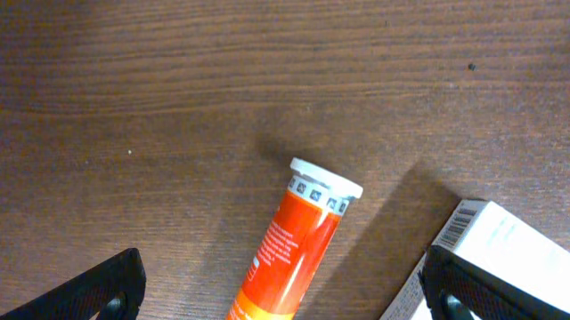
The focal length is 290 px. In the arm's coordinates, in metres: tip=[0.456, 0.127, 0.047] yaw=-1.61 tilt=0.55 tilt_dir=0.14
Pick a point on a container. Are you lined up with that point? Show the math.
Container: pixel (321, 192)
Where the gripper would land: (290, 246)
Offset right in the picture ≈ 0.013 m
Offset up in the picture ≈ 0.023 m
Picture right, in the arm's axes = (cos(yaw), sin(yaw)) = (cos(-1.61), sin(-1.61)) = (-0.039, -0.999)
Picture up, in the arm's axes = (-sin(yaw), cos(yaw)) = (0.999, -0.039)
Move = offset right · picture right + offset up · picture up = 0.013 · (-0.039, -0.999) + 0.023 · (0.999, -0.039) = (0.022, -0.014) m
Goal = tip + move = (0.456, 0.127) + (0.022, -0.014) = (0.478, 0.113) m
Distance to move = √(0.022² + (-0.014)²) = 0.026 m
Lined up (within 0.02 m)? 0.026 ≥ 0.02, so no
